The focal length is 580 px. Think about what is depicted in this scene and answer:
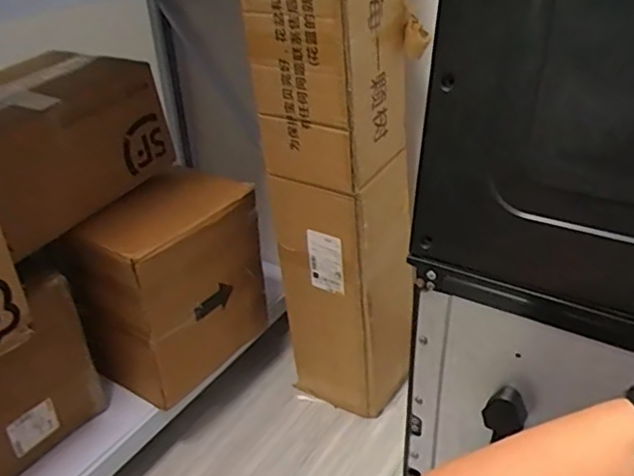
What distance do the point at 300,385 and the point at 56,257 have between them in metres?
0.626

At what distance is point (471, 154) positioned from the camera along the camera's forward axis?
408 millimetres

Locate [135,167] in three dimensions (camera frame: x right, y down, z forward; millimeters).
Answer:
(-360, -140, 1162)

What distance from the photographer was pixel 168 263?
103.5 centimetres

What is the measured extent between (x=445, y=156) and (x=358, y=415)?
100.5 cm

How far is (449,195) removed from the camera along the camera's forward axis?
1.398ft

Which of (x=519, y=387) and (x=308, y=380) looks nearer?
(x=519, y=387)

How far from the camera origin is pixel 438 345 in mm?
489

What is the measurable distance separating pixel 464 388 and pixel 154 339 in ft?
2.367

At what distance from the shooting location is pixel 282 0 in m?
0.865

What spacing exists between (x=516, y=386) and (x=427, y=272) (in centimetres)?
11.5

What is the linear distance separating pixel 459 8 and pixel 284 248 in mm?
867

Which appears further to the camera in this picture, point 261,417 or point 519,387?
point 261,417

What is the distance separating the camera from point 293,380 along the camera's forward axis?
1.417 meters

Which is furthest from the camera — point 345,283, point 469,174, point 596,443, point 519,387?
point 345,283

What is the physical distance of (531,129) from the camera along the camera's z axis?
1.243ft

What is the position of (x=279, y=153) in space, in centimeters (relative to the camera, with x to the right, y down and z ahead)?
(-6.7, -15.2, 104.2)

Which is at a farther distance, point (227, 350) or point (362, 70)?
point (227, 350)

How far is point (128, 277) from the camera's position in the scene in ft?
3.267

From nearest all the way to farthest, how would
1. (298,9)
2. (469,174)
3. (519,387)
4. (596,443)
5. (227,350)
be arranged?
(596,443)
(469,174)
(519,387)
(298,9)
(227,350)

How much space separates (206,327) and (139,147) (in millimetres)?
381

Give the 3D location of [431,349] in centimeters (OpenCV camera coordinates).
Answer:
(9.8, 9.5, 49.6)

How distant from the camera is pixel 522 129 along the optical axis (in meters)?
0.382
